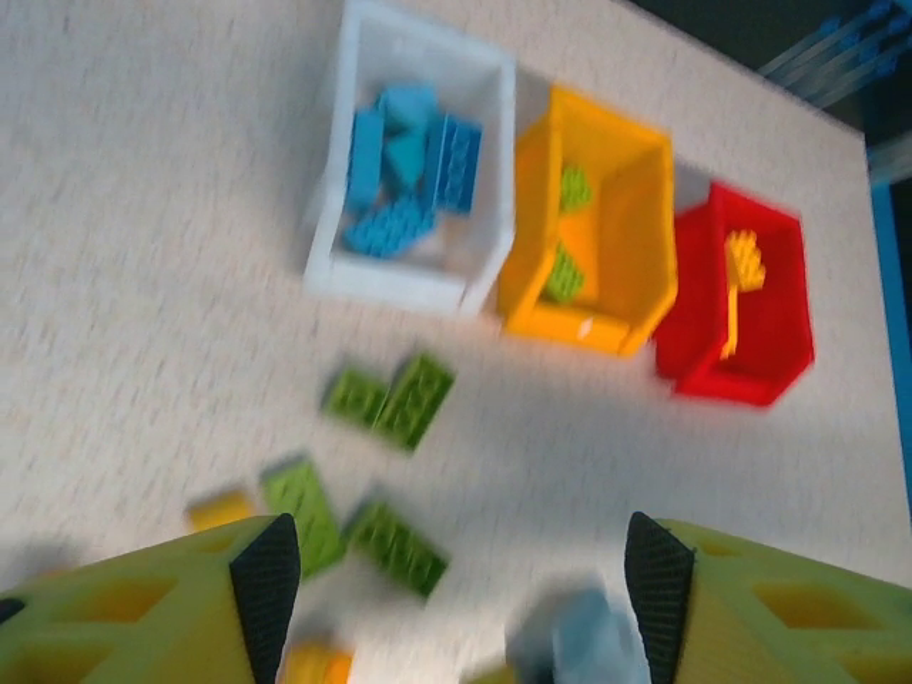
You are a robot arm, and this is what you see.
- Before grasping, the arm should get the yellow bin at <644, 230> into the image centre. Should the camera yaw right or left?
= right
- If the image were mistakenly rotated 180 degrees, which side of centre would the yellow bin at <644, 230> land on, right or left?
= left
